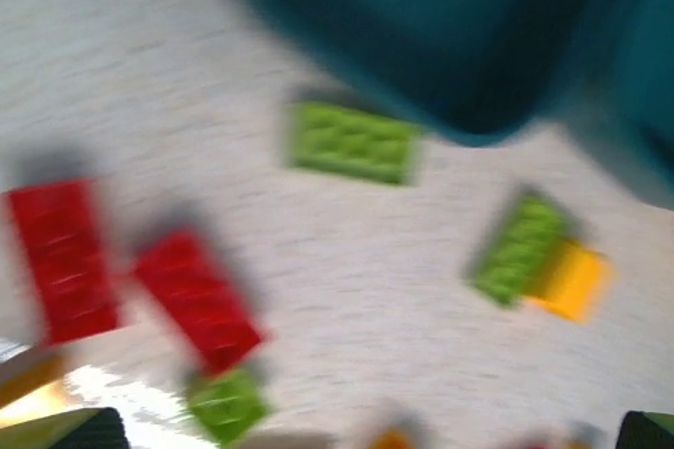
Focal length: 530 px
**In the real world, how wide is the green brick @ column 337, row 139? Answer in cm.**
Around 3.0 cm across.

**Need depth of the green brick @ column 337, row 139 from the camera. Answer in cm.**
It's roughly 25.4 cm from the lens.

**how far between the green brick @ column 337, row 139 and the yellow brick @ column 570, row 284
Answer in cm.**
Estimated: 15.4 cm.

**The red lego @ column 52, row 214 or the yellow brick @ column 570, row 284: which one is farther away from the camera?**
The yellow brick is further away.

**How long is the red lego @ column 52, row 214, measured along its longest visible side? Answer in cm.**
6.3 cm or so.

